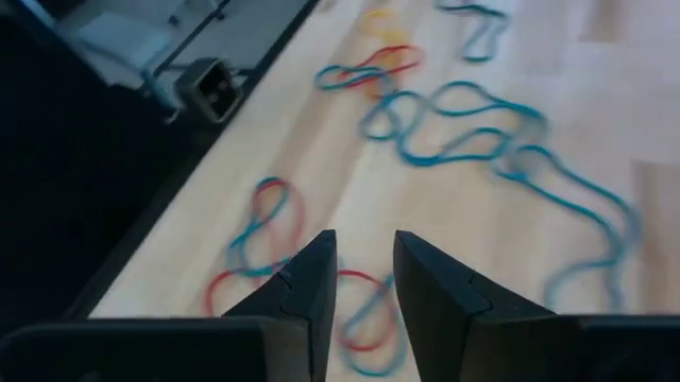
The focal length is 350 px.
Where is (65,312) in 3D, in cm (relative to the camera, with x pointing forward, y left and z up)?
(24.6, 19.5, -8.9)

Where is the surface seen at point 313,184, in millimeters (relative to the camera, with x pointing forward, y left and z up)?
(266, 18, 3)

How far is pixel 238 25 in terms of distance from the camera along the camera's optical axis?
2229 mm

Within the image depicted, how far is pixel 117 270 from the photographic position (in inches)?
10.15

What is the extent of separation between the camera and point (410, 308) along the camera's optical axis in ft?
0.294

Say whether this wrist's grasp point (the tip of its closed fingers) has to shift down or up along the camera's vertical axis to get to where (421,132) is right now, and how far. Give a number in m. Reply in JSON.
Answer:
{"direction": "up", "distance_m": 0.063}

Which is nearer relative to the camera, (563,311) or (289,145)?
(563,311)

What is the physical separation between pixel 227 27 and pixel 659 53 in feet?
7.885

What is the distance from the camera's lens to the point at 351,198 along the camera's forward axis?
0.251 meters

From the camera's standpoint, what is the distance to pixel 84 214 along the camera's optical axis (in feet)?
0.983

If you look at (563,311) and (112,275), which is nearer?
(563,311)

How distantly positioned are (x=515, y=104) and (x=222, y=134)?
0.253 m

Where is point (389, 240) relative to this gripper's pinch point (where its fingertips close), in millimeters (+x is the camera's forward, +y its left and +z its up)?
(117, -23, -15)

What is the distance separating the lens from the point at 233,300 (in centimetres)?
22.3

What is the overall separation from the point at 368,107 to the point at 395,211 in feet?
0.359

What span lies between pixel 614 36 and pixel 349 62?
0.756 ft

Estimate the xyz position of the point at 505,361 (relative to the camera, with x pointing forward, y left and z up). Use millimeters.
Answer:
(51, -25, -25)

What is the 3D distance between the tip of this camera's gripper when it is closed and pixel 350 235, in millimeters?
125

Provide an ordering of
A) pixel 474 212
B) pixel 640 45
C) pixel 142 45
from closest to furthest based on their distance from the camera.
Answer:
pixel 474 212, pixel 640 45, pixel 142 45

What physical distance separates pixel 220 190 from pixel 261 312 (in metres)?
0.239

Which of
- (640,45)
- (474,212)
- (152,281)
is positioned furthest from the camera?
(640,45)

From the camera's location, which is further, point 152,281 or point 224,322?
point 152,281

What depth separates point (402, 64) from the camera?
328 millimetres

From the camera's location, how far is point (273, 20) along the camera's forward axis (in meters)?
2.162

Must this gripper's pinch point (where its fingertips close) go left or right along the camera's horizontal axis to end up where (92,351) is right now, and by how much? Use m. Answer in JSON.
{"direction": "left", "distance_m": 0.035}

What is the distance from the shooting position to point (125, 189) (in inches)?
12.12

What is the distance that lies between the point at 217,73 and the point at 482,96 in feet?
0.748
